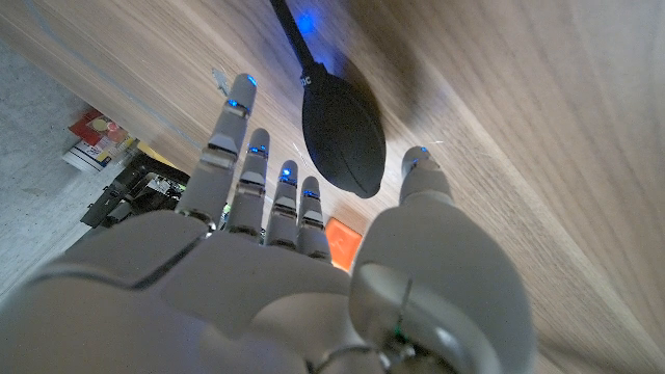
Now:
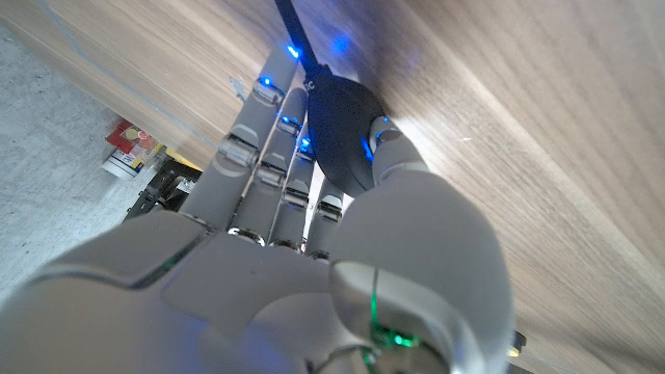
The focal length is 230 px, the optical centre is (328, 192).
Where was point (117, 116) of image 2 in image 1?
[85, 104]
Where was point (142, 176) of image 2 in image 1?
[109, 170]
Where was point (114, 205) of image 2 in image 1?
[73, 200]
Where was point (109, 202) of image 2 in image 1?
[67, 197]
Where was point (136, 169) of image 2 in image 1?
[102, 163]
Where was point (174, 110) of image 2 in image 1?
[149, 100]
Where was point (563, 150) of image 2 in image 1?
[521, 155]
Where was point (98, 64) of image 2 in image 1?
[67, 45]
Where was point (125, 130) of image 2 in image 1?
[92, 120]
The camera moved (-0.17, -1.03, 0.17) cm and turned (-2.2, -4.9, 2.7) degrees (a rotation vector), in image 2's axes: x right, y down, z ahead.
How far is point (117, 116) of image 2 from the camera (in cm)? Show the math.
In image 1: (85, 104)
Lens distortion: small
With the camera's turn undone = (85, 104) rotated by (2.2, 4.9, -2.7) degrees = (117, 112)
Shift in y = 112 − 116 = -4 px, too small to triangulate
Depth by eye ≈ 84.3 cm
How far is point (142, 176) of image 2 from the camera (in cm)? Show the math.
In image 1: (109, 170)
Lens distortion: small
With the camera's turn undone = (109, 170) rotated by (2.2, 4.9, -2.7) degrees = (142, 172)
Shift in y = 172 − 176 = -4 px, too small to triangulate
Depth by eye ≈ 109.4 cm
